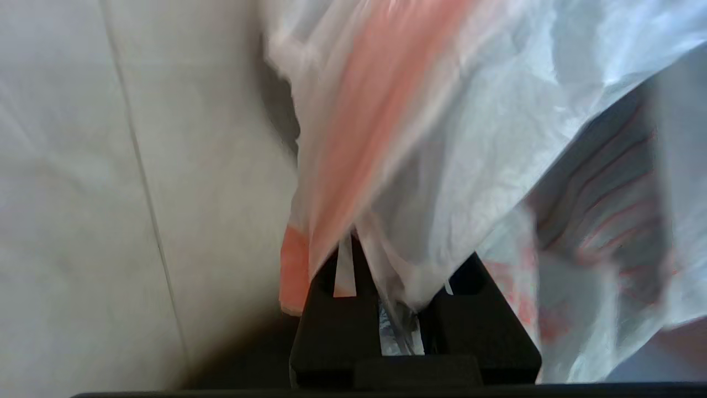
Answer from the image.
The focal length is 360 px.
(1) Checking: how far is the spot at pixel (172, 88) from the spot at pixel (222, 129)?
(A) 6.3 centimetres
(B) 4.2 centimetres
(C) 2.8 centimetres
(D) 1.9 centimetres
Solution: (A)
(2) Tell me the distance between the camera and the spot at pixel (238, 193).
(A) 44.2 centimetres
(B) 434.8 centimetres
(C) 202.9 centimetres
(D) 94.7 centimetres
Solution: (A)
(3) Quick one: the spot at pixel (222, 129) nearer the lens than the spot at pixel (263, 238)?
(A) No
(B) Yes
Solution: (B)
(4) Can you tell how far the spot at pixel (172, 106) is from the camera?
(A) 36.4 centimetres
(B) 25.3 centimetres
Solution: (A)
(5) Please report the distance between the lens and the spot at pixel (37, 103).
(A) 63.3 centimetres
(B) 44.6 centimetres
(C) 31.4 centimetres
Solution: (C)
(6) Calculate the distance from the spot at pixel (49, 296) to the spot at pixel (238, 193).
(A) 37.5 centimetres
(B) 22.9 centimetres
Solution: (B)
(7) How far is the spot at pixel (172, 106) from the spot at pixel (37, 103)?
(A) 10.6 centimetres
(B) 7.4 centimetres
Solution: (A)
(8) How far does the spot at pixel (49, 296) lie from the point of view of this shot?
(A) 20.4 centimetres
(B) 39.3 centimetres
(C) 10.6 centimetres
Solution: (B)
